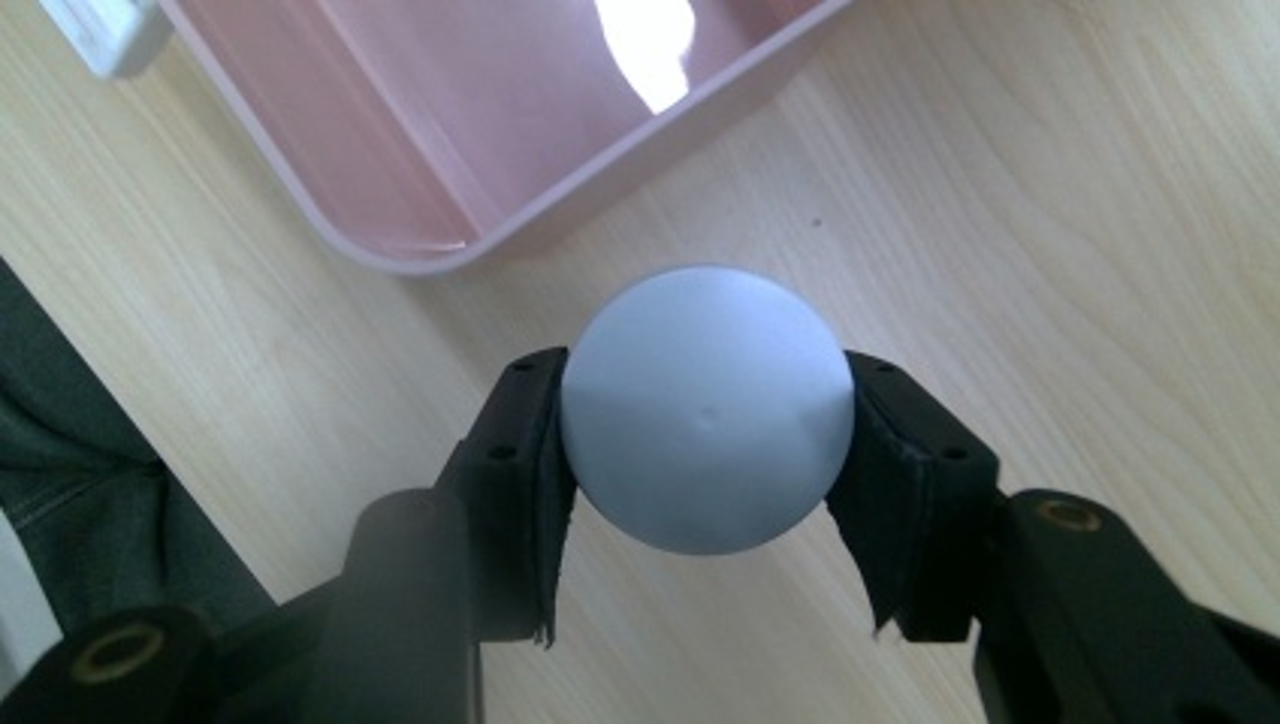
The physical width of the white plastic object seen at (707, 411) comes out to 46 mm.
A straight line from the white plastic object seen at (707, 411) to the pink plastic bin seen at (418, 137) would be 208 mm long.
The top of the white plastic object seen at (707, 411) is 172 mm above the tabletop.
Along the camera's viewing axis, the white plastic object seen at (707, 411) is 99 mm out.
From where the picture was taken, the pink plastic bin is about 256 mm away.
